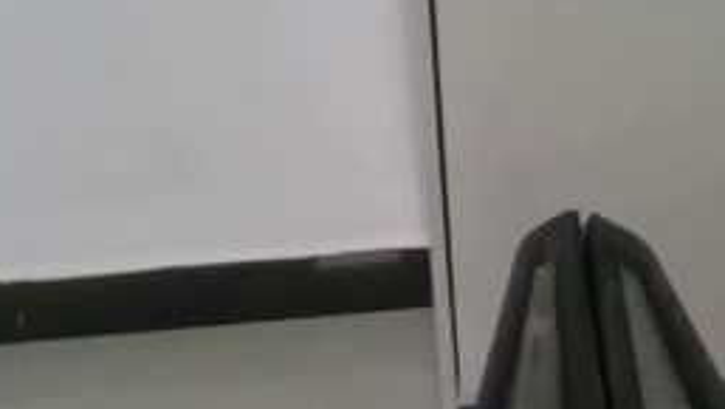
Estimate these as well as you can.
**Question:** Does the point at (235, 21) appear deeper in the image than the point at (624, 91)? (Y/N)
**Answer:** Y

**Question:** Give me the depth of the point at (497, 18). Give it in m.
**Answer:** roughly 0.404 m

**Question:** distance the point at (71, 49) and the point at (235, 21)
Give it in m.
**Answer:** roughly 0.112 m

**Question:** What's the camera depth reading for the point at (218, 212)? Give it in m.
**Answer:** roughly 0.736 m

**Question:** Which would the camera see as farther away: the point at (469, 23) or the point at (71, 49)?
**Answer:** the point at (71, 49)

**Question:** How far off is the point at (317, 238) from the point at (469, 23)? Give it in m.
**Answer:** roughly 0.367 m

